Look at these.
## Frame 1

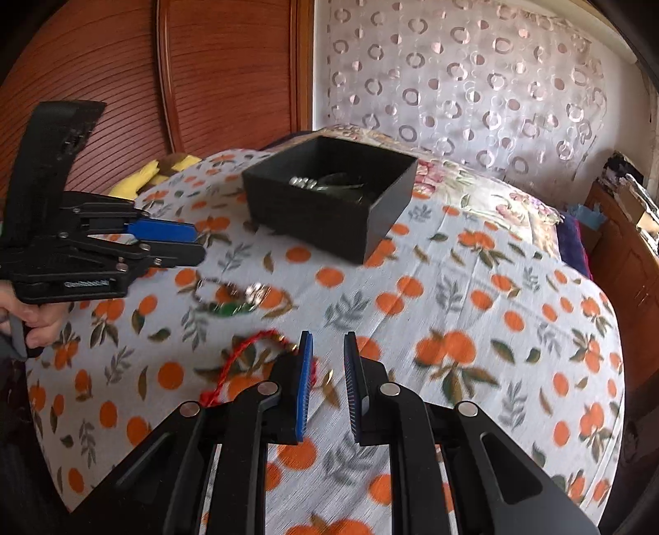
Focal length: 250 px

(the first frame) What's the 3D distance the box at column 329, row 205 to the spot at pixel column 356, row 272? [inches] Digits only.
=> 2.2
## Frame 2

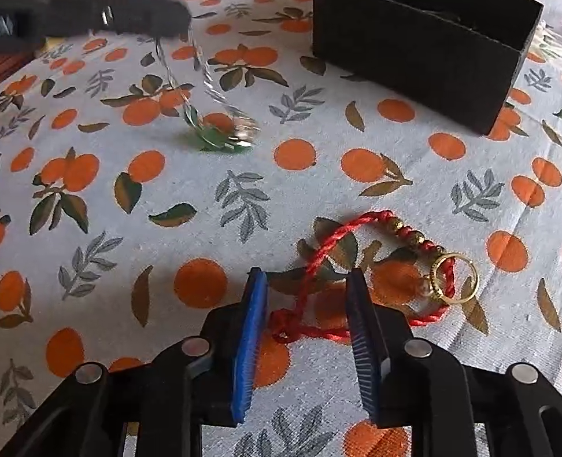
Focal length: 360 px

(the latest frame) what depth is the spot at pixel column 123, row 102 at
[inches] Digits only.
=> 8.0
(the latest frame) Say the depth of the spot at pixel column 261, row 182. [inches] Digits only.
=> 6.3
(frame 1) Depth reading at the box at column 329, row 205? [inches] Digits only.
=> 6.9
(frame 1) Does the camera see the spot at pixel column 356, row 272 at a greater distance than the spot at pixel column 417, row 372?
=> yes
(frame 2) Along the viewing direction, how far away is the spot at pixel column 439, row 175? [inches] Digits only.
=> 6.2
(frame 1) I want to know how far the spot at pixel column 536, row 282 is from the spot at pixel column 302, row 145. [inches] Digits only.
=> 11.4
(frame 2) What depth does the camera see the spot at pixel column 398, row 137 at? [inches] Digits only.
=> 6.8
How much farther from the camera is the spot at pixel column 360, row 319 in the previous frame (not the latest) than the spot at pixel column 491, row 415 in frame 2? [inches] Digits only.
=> 4.3
